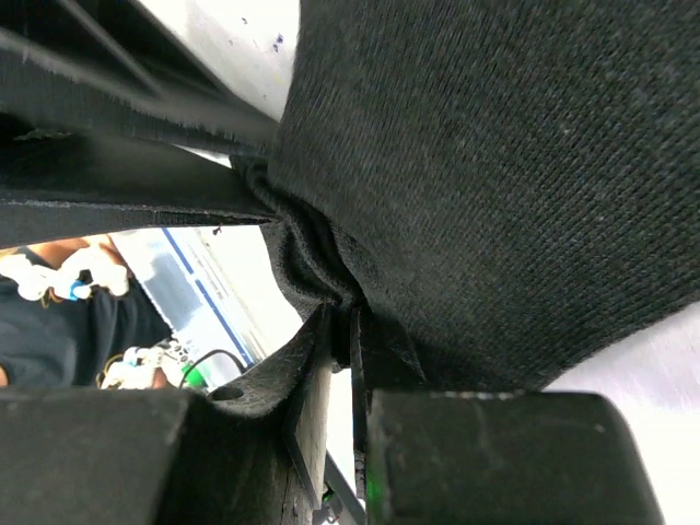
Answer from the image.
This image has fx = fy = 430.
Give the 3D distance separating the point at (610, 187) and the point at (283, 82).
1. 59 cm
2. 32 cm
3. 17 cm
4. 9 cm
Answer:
4
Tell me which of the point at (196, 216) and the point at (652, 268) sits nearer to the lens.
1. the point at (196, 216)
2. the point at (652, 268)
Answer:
2
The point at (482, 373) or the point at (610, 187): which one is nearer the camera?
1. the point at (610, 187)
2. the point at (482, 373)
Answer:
1
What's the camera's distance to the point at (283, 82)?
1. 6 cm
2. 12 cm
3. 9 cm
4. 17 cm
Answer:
2
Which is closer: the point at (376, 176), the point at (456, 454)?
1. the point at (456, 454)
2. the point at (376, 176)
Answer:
1
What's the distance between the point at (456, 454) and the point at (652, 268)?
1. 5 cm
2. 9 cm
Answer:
1
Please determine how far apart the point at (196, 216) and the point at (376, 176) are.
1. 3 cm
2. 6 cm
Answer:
2
